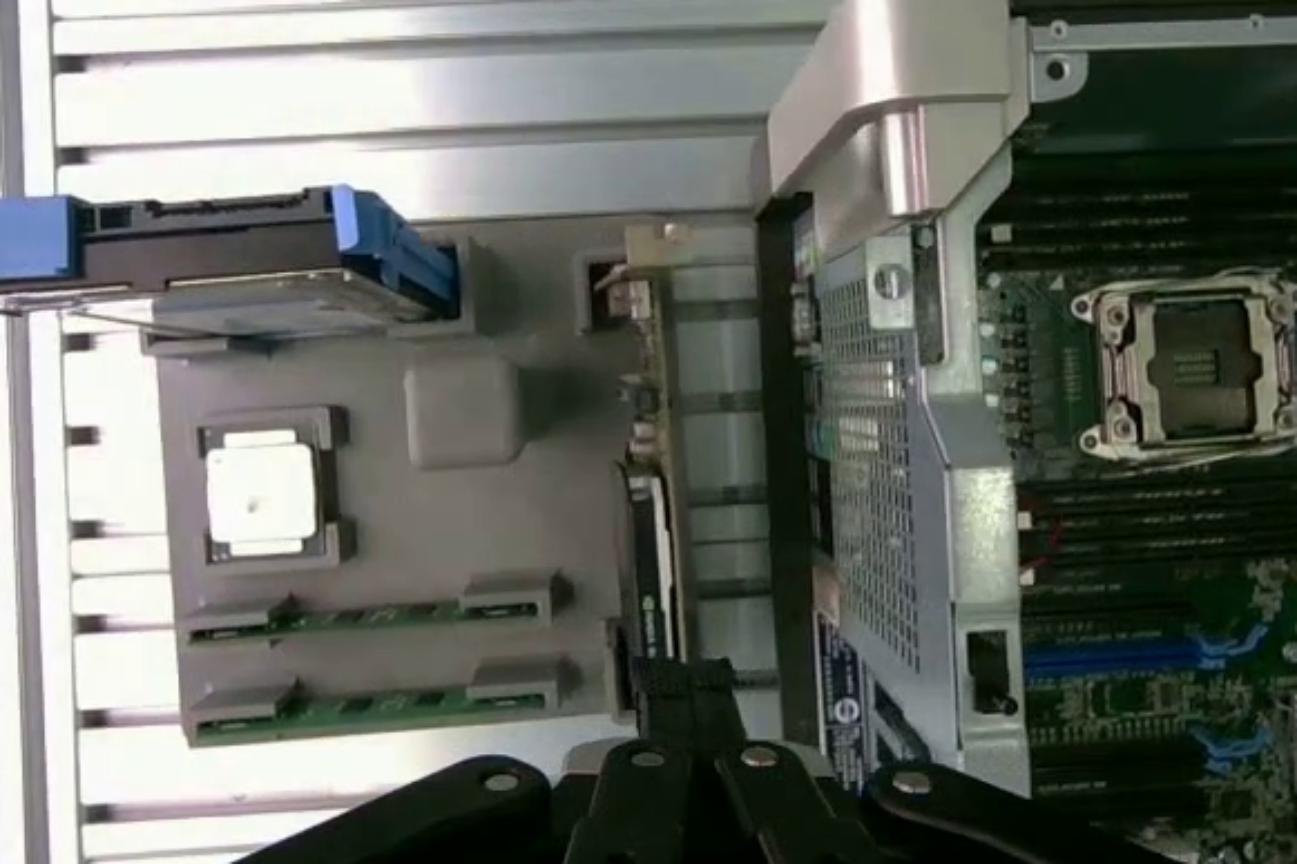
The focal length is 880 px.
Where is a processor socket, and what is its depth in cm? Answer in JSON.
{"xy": [1195, 351], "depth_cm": 36.2}
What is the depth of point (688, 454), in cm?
37.9
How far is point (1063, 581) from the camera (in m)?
0.361
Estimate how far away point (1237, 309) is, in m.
0.363
